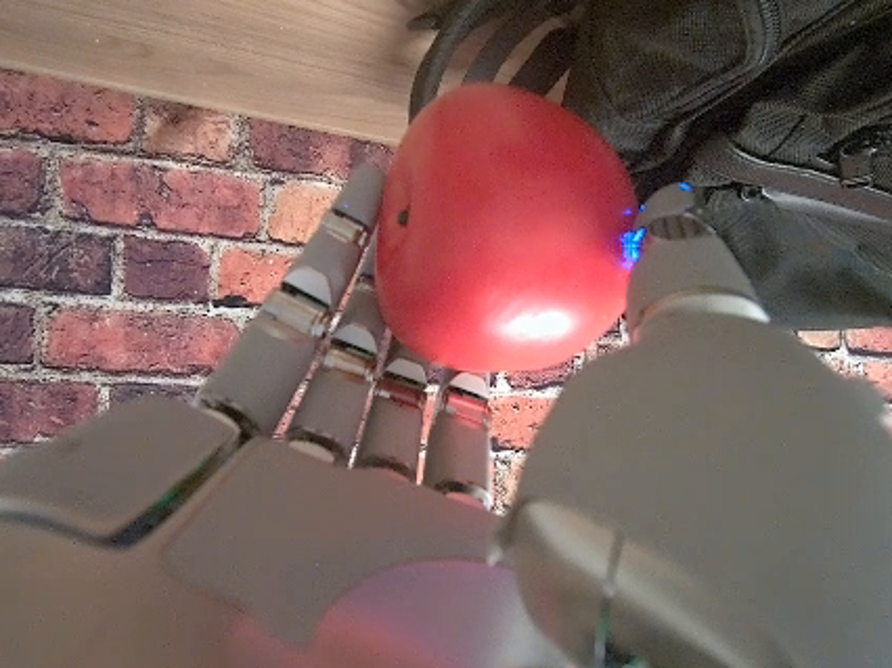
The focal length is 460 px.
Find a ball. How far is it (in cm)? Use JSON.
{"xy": [507, 225], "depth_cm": 10.6}
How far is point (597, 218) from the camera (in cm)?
10.8
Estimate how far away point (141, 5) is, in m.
0.329
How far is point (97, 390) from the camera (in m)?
0.479
